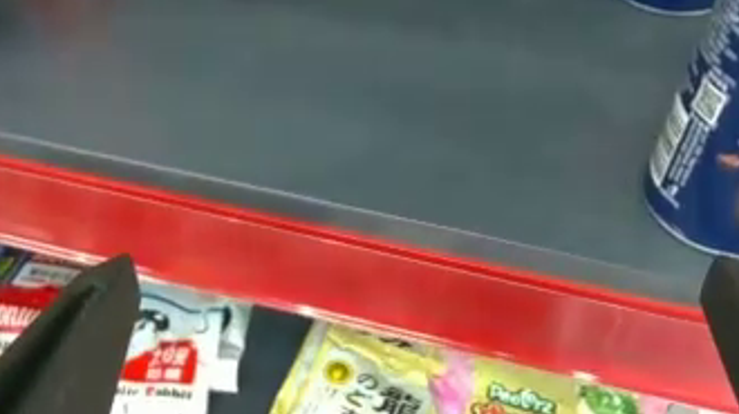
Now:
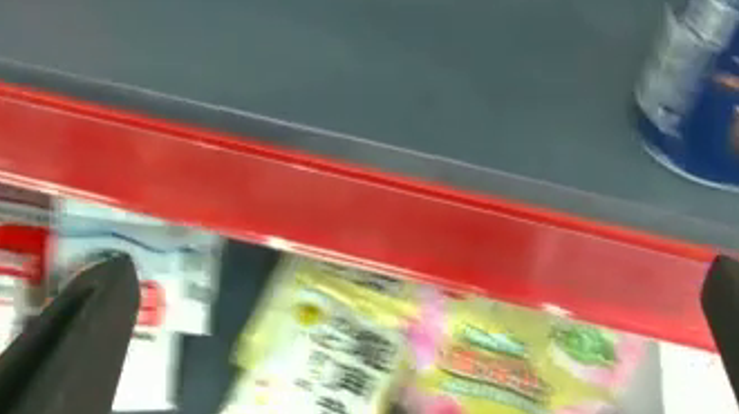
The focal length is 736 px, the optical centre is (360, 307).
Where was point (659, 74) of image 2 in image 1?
[669, 152]
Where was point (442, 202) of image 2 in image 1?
[463, 273]
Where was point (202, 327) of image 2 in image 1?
[235, 385]
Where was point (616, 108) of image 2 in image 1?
[629, 182]
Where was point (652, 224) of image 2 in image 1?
[663, 292]
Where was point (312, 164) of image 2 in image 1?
[342, 239]
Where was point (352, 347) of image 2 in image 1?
[379, 404]
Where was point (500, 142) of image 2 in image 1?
[517, 216]
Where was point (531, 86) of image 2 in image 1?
[546, 162]
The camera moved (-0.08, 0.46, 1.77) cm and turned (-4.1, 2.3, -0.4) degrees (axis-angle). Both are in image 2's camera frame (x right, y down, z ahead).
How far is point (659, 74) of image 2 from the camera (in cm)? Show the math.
Same point in image 1: (669, 152)
Lens distortion: small
Corrected for the turn = (669, 152) rotated by (4.1, -2.3, 0.4) degrees = (641, 101)
Disparity in y = 101 - 74 = 27 px
Pixels from centre = 101 - 307 = -206 px
Depth = (focal length · move down - pixels from centre · move ahead) / disparity = (736 · 0.46 - (-206) · 1.77) / 27 = (338.56 - (-364.62)) / 27 = 703.18 / 27 = 26.0 cm
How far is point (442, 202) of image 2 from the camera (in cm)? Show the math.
Same point in image 1: (463, 273)
Lens distortion: small
Corrected for the turn = (463, 273) rotated by (4.1, -2.3, 0.4) degrees = (434, 221)
Disparity in y = 221 - 202 = 19 px
Pixels from centre = 221 - 307 = -86 px
Depth = (focal length · move down - pixels from centre · move ahead) / disparity = (736 · 0.46 - (-86) · 1.77) / 19 = (338.56 - (-152.22)) / 19 = 490.78 / 19 = 25.8 cm
